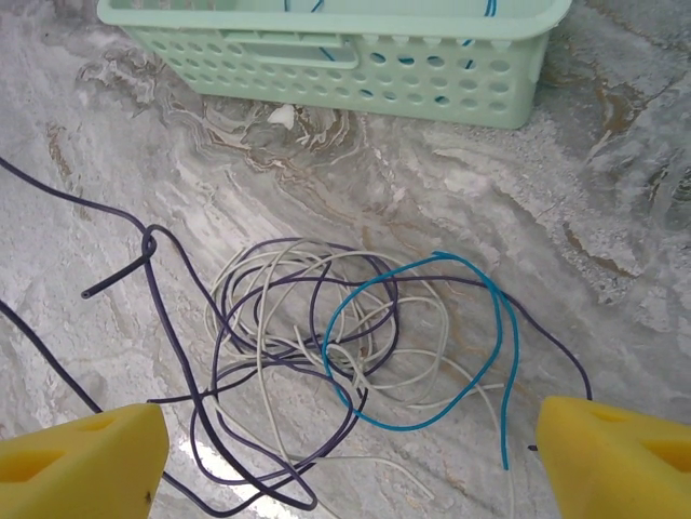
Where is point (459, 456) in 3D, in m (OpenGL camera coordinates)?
(0.051, -0.089, -0.190)

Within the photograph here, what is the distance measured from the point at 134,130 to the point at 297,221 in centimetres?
17.1

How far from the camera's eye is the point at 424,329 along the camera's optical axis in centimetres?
21.3

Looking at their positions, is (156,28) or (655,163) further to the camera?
(156,28)

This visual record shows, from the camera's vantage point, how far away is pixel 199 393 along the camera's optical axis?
237mm

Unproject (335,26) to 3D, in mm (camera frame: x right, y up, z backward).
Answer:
(-5, 102, -184)

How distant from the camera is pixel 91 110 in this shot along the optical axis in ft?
1.148

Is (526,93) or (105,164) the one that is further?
(105,164)

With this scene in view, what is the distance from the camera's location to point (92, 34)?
38.6 cm

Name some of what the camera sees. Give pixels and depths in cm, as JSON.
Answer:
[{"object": "grey marbled tabletop", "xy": [648, 216], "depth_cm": 19.9}, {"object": "pale green perforated plastic basket", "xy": [324, 81], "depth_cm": 24.1}]

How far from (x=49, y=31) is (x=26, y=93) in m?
0.073

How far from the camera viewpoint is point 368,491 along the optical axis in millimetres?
197

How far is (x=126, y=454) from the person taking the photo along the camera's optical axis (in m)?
0.079

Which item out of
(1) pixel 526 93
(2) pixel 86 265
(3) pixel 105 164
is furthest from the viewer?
(3) pixel 105 164

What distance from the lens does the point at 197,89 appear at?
11.98 inches

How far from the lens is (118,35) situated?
373mm

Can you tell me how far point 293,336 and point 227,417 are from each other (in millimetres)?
54

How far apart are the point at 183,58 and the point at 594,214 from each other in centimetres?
25.6
